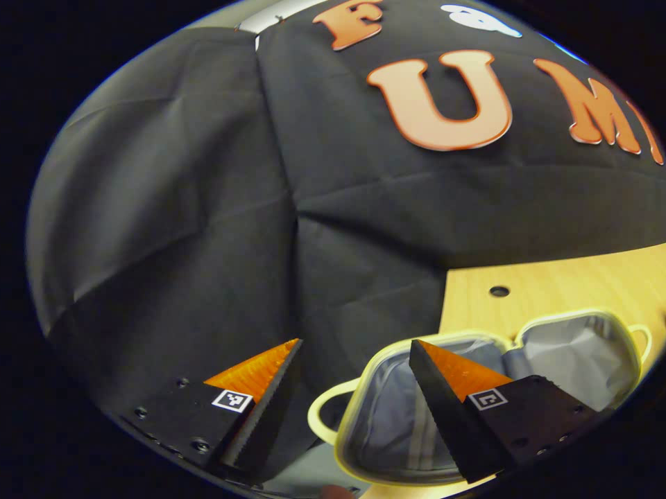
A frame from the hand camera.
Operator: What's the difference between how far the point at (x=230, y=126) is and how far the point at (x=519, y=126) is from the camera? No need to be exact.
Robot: The gap is 207 millimetres.
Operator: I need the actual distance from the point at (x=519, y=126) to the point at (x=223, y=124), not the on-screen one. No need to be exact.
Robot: Approximately 755 millimetres.
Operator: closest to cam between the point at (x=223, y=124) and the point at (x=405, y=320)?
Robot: The nearer one is the point at (x=223, y=124).
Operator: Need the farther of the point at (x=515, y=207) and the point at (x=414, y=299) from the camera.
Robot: Farther: the point at (x=414, y=299)
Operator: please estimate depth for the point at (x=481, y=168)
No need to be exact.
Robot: Somewhere near 403 millimetres.
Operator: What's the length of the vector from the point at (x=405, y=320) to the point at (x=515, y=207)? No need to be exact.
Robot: Straight line: 508 millimetres.
